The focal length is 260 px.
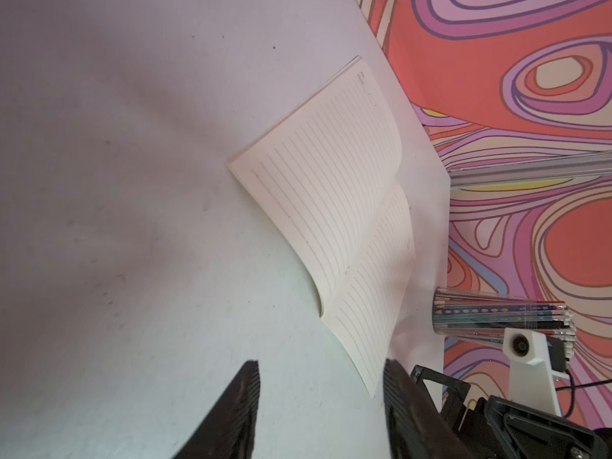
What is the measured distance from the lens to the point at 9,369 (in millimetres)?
87

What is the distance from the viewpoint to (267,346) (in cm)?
16.7

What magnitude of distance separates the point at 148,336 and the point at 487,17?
425 millimetres

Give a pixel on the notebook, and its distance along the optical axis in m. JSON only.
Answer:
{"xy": [332, 191], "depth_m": 0.221}

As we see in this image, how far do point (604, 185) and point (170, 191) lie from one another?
74.2 cm

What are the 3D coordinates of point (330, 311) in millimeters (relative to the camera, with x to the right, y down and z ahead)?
(22, 64, 219)

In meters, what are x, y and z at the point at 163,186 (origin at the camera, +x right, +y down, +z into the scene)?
(-0.064, -0.018, 0.121)

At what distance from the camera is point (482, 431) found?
26.5cm

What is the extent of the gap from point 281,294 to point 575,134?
1.979 ft

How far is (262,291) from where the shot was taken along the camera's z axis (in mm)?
164

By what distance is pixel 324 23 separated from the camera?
21.4 cm

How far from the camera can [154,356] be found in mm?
118

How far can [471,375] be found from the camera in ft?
1.806

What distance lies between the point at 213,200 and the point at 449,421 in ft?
1.090

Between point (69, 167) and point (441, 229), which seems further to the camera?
point (441, 229)

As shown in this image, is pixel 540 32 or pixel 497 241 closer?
pixel 540 32

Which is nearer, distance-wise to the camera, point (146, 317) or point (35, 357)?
point (35, 357)

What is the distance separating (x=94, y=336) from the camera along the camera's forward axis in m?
0.103
